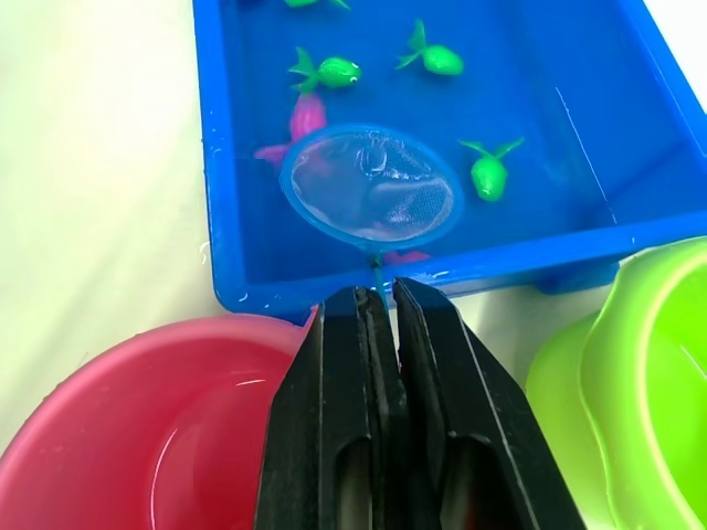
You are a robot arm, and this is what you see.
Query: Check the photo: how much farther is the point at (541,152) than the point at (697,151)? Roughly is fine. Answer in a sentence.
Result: Compared with the point at (697,151), the point at (541,152) is farther from the lens by 0.07m.
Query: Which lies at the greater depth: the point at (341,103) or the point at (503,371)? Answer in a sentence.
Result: Between the point at (341,103) and the point at (503,371), the object deeper in the scene is the point at (341,103).
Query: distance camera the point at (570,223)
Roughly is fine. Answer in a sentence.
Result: The camera sees the point at (570,223) at a depth of 0.23m.
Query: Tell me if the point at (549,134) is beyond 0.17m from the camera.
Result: Yes
